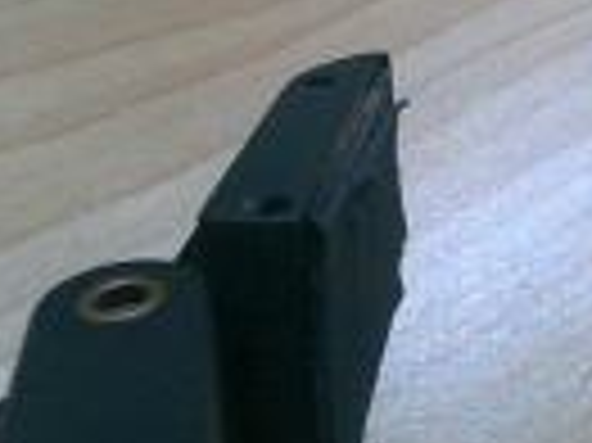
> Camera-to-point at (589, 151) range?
about 158 mm
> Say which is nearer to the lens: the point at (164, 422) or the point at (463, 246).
the point at (164, 422)
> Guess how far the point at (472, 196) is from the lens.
about 153 mm
